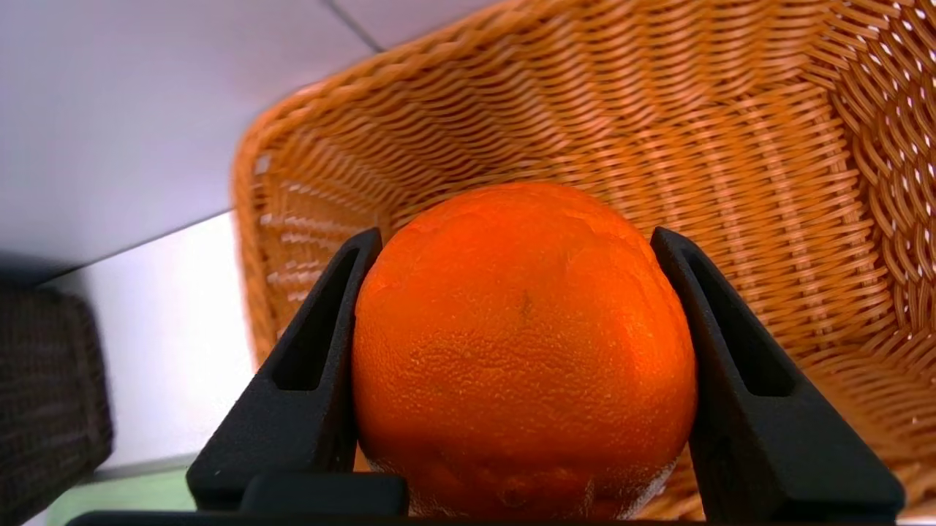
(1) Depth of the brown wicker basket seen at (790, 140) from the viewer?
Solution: 221 mm
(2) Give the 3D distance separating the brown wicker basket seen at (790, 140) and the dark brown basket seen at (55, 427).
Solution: 466 mm
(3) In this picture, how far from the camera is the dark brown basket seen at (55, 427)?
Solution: 312 mm
